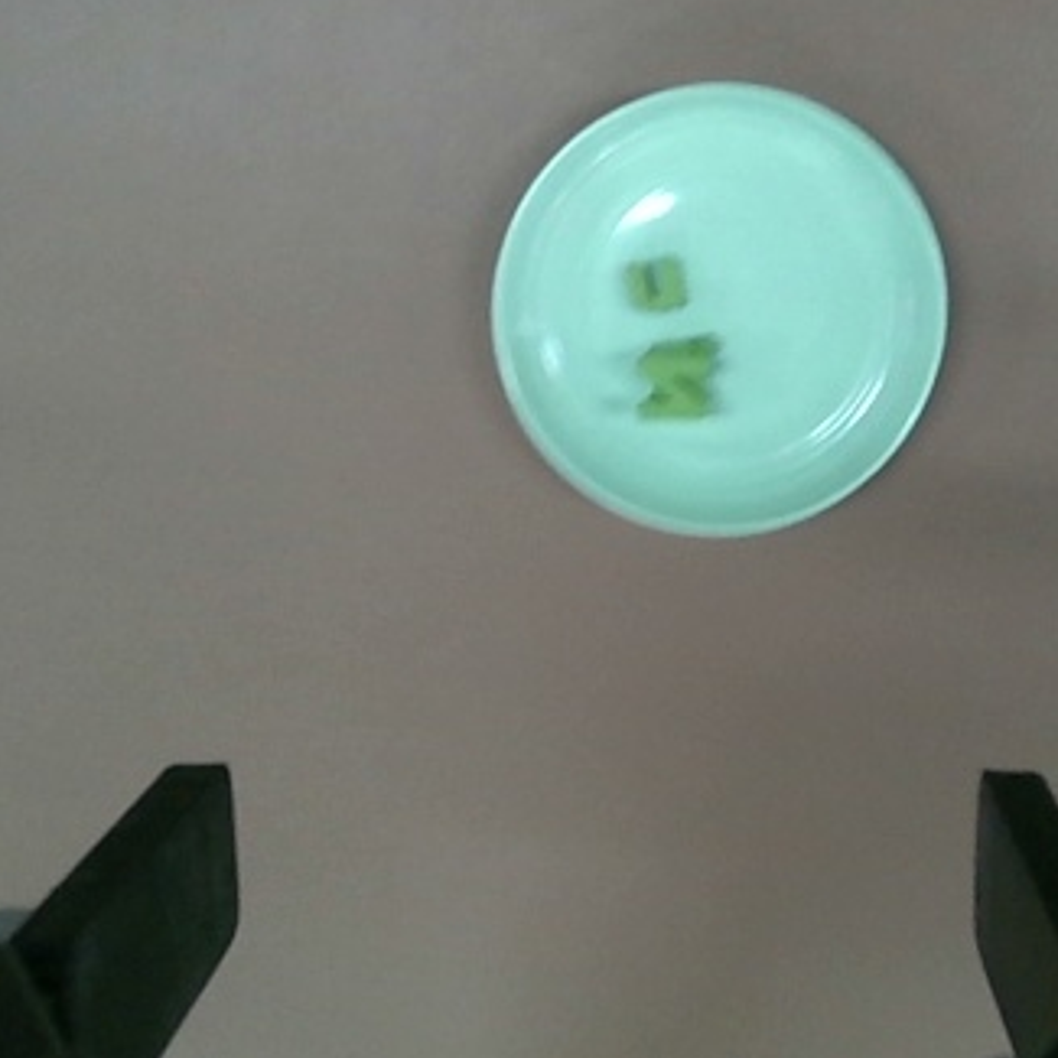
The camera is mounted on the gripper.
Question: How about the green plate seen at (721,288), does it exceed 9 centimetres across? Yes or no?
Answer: yes

